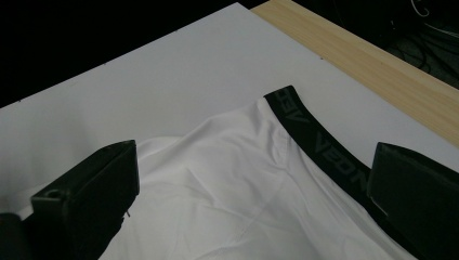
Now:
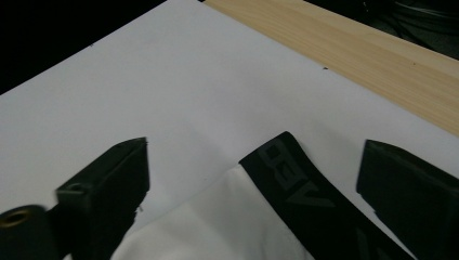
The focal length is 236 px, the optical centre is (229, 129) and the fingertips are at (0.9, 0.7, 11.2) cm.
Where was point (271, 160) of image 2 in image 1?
[280, 97]
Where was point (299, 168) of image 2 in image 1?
[294, 104]
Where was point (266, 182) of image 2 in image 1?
[276, 107]
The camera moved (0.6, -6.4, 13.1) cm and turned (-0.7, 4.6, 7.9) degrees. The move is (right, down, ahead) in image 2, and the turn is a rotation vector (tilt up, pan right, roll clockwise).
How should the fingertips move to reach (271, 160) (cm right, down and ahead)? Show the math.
Match in image 1: (280, 97)
Lens distortion: small
Corrected for the turn = (280, 97) rotated by (0.7, -4.6, -7.9) degrees = (256, 89)
Disparity in y = 89 - 160 = -71 px
Pixels from centre = 89 - 129 = -40 px
Depth = (focal length × move down - pixels from centre × move ahead) / disparity = (236 × (-6.4) - (-40) × 13.1) / (-71) = (-1510.4 - (-524)) / (-71) = -986.4 / (-71) = 13.9 cm
Right of the camera = (x - centre x) × depth / focal length = (271 - 229) × 13.9 / 236 = 2.5 cm
Down from the camera = (y - centre y) × depth / focal length = (160 - 129) × 13.9 / 236 = 1.8 cm
Offset = (right, down, depth) - fingertips = (2.5, 1.8, 13.9) - (0.9, 0.7, 11.2) = (1.6, 1.1, 2.7) cm
Would closing now pinch that exact spot? no
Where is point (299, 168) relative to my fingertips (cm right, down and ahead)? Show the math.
Match in image 1: (294, 104)
Lens distortion: small
Corrected for the turn = (294, 104) rotated by (0.7, -4.6, -7.9) degrees = (270, 94)
Disparity in y = 94 - 168 = -74 px
Pixels from centre = 94 - 129 = -35 px
Depth = (focal length × move down - pixels from centre × move ahead) / disparity = (236 × (-6.4) - (-35) × 13.1) / (-74) = (-1510.4 - (-458.5)) / (-74) = -1051.9 / (-74) = 14.2 cm
Right of the camera = (x - centre x) × depth / focal length = (299 - 229) × 14.2 / 236 = 4.2 cm
Down from the camera = (y - centre y) × depth / focal length = (168 - 129) × 14.2 / 236 = 2.3 cm
Offset = (right, down, depth) - fingertips = (4.2, 2.3, 14.2) - (0.9, 0.7, 11.2) = (3.3, 1.6, 3.0) cm
Would closing now pinch that exact spot? no
